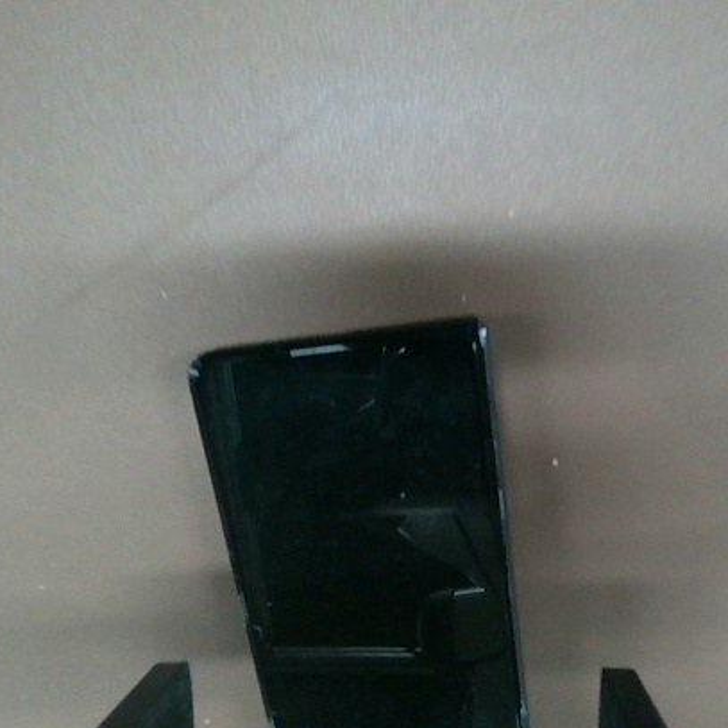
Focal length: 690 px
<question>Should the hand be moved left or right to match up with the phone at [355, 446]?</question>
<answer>Left</answer>
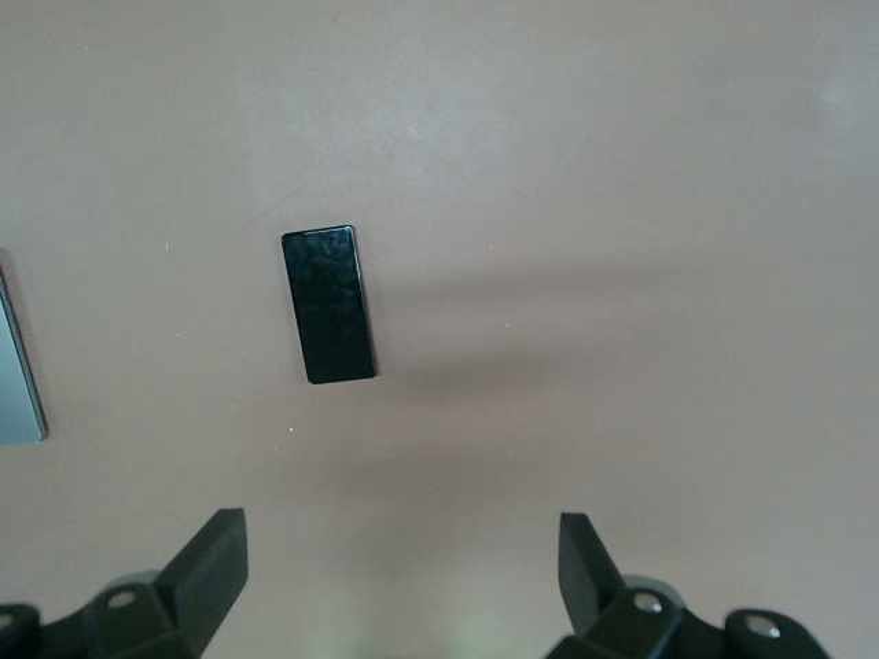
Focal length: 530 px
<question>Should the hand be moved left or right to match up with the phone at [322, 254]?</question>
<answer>Left</answer>
